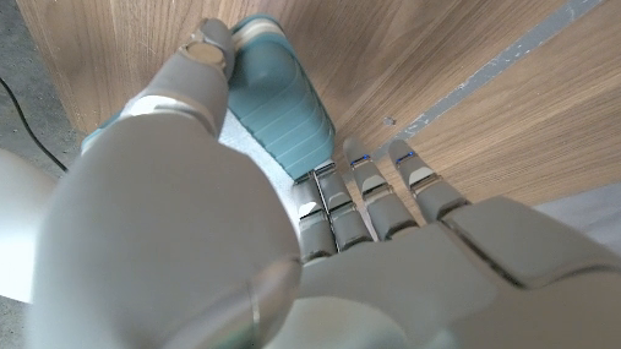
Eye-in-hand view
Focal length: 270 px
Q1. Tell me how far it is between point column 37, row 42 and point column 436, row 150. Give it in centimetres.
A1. Approx. 55.6 cm.

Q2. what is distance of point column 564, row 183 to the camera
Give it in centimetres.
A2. Approx. 37.0 cm.

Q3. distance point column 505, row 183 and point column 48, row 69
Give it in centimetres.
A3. Approx. 70.2 cm.

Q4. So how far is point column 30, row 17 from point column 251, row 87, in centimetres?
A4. Approx. 41.7 cm.

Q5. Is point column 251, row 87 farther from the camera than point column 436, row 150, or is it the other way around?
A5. Point column 436, row 150.

